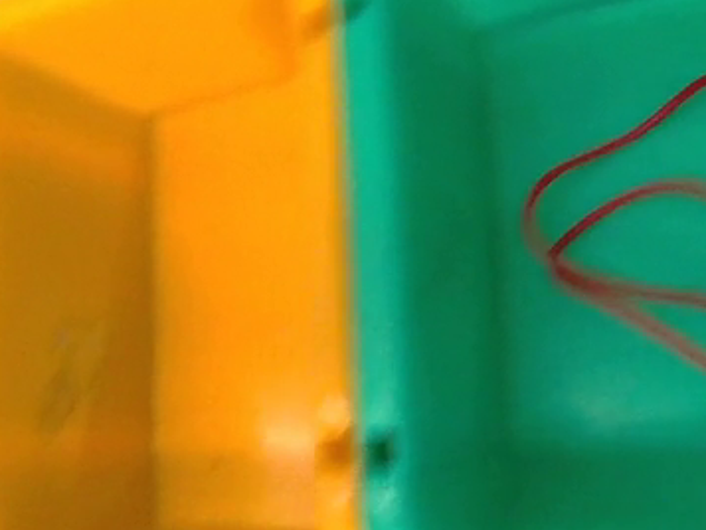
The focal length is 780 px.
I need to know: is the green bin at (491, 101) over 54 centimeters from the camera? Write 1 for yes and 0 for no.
0
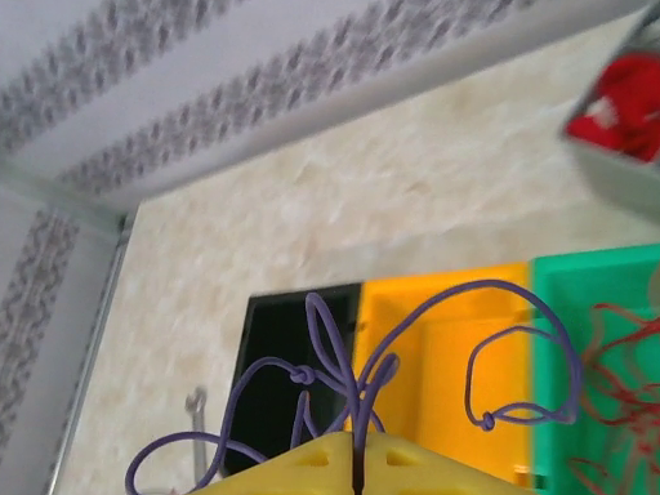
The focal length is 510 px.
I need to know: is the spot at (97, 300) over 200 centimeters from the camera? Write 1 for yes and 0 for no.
0
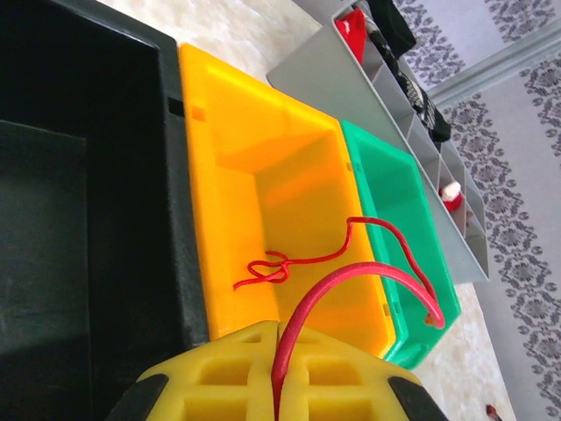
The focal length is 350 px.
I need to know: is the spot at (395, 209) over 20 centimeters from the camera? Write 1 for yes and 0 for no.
1
